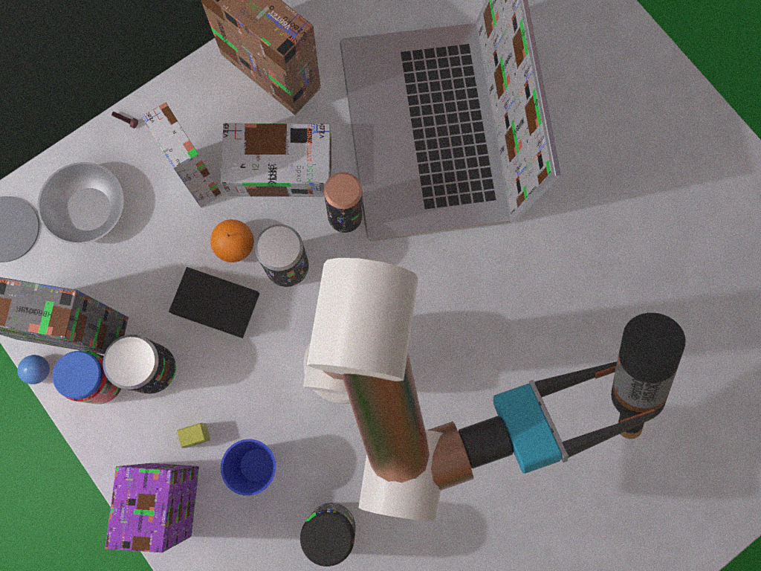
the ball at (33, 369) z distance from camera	1.1 metres
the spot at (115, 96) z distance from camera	1.7 metres
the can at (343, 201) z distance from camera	1.1 metres
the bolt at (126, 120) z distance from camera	1.2 metres
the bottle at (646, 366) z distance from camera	0.8 metres
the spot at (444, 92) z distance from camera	1.2 metres
